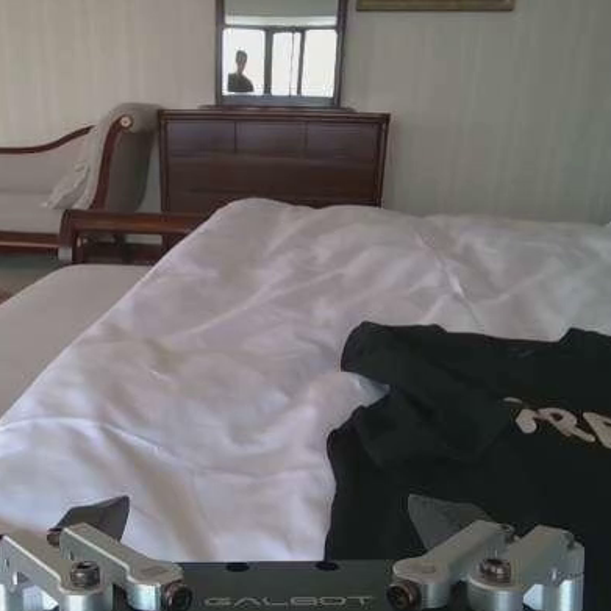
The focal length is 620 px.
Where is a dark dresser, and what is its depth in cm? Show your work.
Location: (305, 157)
Edges: (161, 160), (383, 160)
Size in pixels = 383 - 161 = 222 px
True size ~ 112.7 cm
Depth = focal length * true size / size in pixels = 620 * 112.7 / 222 = 314.7 cm
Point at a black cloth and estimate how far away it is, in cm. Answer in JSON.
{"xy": [594, 436], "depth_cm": 52.4}
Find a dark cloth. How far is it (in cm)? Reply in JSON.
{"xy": [239, 85], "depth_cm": 341.1}
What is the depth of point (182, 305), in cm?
80.1
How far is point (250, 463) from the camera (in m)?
0.474
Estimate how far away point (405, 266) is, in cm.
105.1
